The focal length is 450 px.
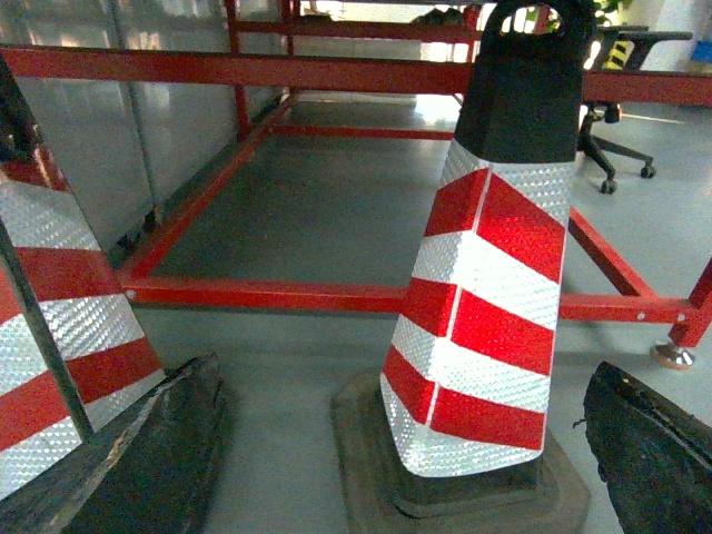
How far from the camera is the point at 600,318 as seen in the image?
0.89m

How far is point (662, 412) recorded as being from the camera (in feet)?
0.26

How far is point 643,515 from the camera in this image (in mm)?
81

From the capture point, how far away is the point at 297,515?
25.25 inches

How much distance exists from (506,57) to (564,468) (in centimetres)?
60.5

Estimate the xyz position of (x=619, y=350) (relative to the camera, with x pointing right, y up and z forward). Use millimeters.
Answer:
(559, -162, 990)

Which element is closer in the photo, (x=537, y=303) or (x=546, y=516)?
(x=537, y=303)

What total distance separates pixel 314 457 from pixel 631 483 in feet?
2.29

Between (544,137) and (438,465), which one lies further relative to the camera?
(438,465)

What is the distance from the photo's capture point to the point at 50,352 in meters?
0.43

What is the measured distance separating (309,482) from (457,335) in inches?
14.05

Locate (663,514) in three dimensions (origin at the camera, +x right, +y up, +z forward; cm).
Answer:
(5.1, -4.0, 7.6)

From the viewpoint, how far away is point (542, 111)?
42.8 cm

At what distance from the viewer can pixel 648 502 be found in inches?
3.15

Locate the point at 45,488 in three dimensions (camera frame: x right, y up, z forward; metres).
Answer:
(-0.045, -0.030, 0.063)

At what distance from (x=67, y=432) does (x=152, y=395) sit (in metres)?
0.46

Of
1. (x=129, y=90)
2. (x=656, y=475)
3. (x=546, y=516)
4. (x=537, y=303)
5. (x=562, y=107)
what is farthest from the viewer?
(x=129, y=90)

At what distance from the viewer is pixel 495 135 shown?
1.412 ft

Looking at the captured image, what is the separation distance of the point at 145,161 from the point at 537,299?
115.6 cm

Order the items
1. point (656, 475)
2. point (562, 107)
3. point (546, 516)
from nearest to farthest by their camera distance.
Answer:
point (656, 475) < point (562, 107) < point (546, 516)

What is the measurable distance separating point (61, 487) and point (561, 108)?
0.47 metres

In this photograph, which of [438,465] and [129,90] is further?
[129,90]

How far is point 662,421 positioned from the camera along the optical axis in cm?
7.8
